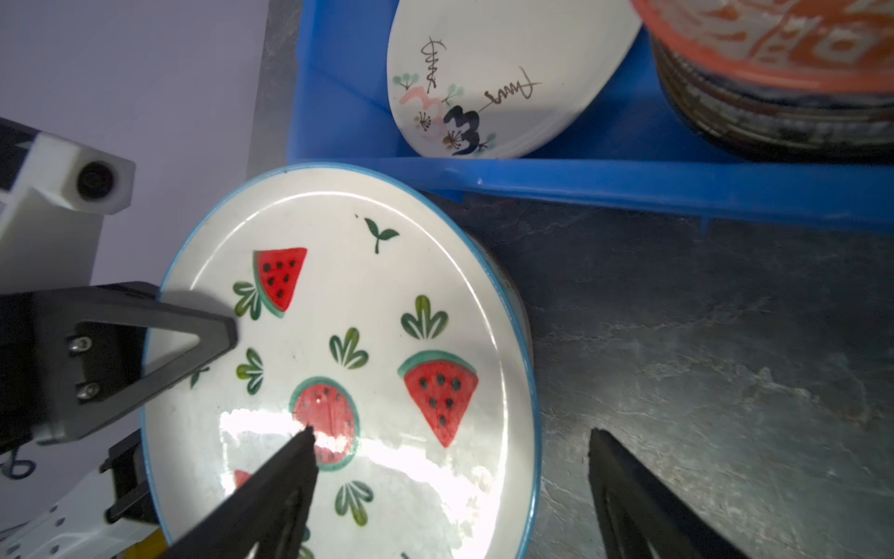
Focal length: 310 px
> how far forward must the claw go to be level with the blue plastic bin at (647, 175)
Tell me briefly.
0.037 metres forward.
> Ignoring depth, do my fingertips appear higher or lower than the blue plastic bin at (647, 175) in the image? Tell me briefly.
In the image, the fingertips appear lower than the blue plastic bin at (647, 175).
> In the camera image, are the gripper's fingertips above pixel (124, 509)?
Yes.
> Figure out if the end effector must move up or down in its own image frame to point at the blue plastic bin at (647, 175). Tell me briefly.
Up from the camera's view.
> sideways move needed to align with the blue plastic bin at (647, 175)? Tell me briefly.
About 0.062 metres right, I think.
